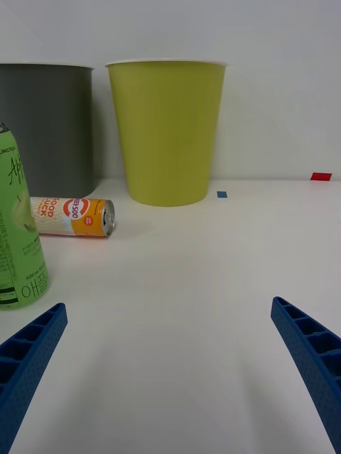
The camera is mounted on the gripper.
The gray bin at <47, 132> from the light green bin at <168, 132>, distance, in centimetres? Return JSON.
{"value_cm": 20.1}
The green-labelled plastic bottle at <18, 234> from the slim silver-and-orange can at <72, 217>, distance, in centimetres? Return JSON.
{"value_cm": 13.2}
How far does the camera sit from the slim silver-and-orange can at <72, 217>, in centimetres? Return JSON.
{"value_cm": 37.4}
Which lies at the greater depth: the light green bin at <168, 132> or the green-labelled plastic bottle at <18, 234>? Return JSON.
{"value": "light green bin"}
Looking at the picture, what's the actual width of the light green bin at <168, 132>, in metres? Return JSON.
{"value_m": 0.169}
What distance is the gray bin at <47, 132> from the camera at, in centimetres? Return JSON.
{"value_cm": 45.7}
